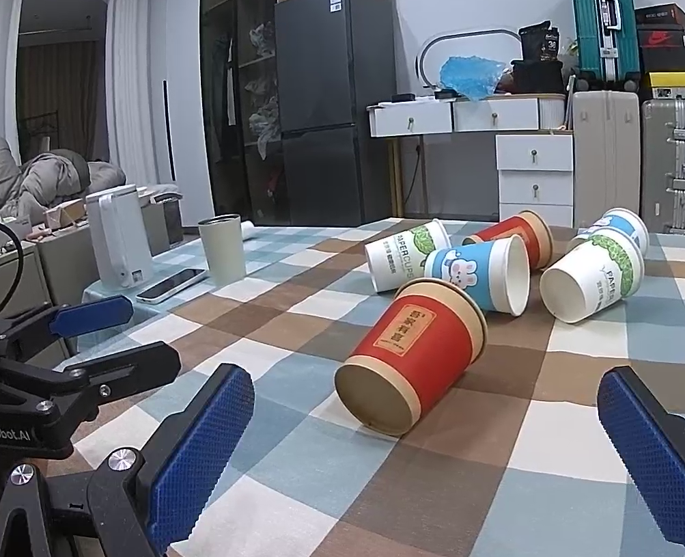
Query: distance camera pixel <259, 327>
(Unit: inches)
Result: 16.3
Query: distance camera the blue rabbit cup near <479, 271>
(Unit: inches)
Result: 13.6
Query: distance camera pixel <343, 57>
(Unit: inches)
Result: 76.3
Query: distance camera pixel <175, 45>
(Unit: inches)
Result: 105.9
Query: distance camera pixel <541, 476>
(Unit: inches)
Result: 7.2
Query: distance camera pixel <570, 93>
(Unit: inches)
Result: 57.8
